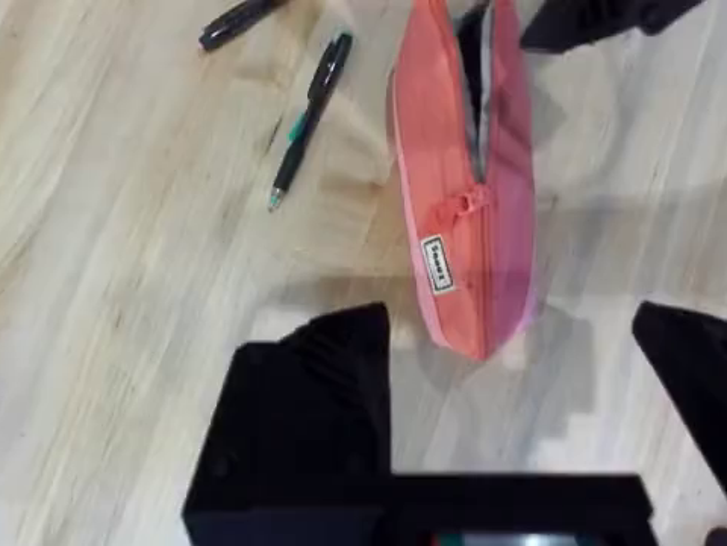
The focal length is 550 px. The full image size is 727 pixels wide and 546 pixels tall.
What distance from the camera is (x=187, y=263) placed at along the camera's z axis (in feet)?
1.329

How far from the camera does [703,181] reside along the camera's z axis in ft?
1.288

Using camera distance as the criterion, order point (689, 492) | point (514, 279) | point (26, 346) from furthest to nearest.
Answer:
1. point (26, 346)
2. point (689, 492)
3. point (514, 279)

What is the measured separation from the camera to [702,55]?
0.404m

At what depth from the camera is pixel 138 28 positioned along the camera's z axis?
1.408 ft

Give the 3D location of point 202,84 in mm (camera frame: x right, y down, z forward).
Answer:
(-121, -141, 421)

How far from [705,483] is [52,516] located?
0.450 meters

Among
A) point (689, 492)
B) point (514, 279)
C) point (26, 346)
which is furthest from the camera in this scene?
point (26, 346)

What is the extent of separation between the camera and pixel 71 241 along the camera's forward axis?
411mm

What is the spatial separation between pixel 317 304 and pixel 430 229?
10.4cm

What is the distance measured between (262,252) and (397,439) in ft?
0.536

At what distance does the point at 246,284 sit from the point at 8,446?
0.199 m

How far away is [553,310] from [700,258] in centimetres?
11.3

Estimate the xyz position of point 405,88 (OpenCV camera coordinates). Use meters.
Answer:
(0.026, -0.116, 0.347)

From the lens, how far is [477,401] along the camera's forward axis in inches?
15.05

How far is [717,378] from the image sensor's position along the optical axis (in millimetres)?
137

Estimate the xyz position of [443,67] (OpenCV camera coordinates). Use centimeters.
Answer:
(4.7, -11.9, 32.1)

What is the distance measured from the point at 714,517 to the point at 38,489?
46.5 cm

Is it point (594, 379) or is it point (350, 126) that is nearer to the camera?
point (594, 379)

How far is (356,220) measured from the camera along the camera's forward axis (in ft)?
1.320

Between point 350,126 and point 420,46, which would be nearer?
point 420,46

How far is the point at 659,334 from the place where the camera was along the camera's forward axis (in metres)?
0.164
